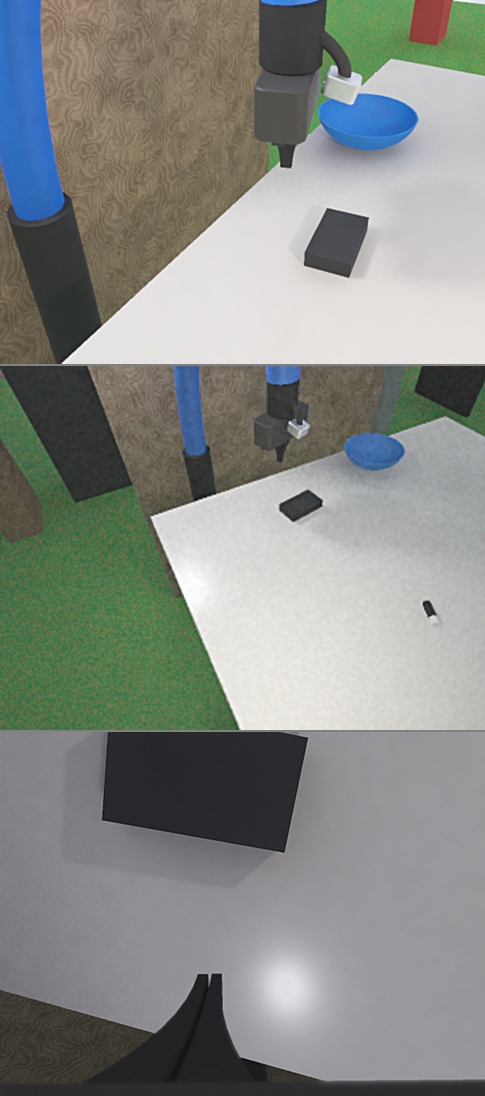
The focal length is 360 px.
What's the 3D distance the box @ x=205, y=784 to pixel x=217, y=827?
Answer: 0.9 inches
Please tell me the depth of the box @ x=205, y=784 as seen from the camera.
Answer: 7.4 inches
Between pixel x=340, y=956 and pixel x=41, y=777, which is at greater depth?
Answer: Pixel x=340, y=956
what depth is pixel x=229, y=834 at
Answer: 7.7 inches
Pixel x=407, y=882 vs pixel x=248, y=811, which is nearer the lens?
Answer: Pixel x=248, y=811
